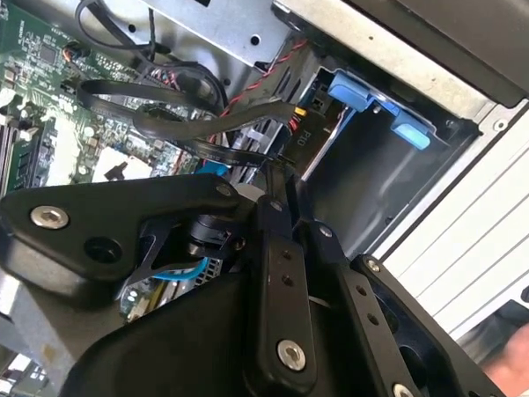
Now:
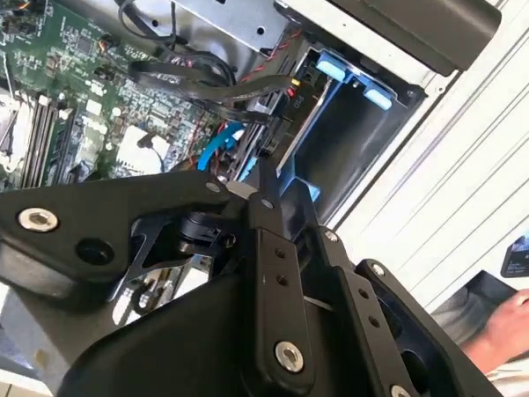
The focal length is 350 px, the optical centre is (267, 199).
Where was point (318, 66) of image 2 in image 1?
[331, 92]
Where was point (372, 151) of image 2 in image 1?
[399, 197]
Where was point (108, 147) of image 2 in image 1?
[82, 171]
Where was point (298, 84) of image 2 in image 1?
[304, 113]
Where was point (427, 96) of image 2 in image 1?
[481, 134]
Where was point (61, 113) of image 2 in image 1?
[22, 134]
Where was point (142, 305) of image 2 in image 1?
hidden
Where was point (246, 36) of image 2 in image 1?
[236, 47]
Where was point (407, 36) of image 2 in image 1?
[459, 54]
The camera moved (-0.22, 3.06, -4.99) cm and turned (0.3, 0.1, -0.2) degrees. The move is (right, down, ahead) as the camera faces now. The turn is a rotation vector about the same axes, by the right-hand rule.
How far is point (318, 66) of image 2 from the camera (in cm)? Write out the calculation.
Same point in image 1: (331, 92)
Lens distortion: small
Without the rotation = (331, 92) rotated by (-0.3, -0.1, 0.2) degrees = (331, 94)
Parallax in y = 94 − 66 = 28 px
Pixels from centre = 94 − 199 = -105 px
Depth = (focal length × move down − pixels from centre × move ahead) / parallax = (350 × 3.06 − (-105) × (-4.99)) / 28 = (1071 − 523.95) / 28 = 547.05 / 28 = 19.5 cm
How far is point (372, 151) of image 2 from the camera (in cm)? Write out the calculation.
Same point in image 1: (399, 197)
Lens distortion: small
Without the rotation = (399, 197) rotated by (-0.3, -0.1, 0.2) degrees = (398, 199)
Parallax in y = 199 − 151 = 48 px
Pixels from centre = 199 − 199 = 0 px
Depth = (focal length × move down − pixels from centre × move ahead) / parallax = (350 × 3.06 − 0 × (-4.99)) / 48 = (1071 − 0) / 48 = 1071 / 48 = 22.3 cm
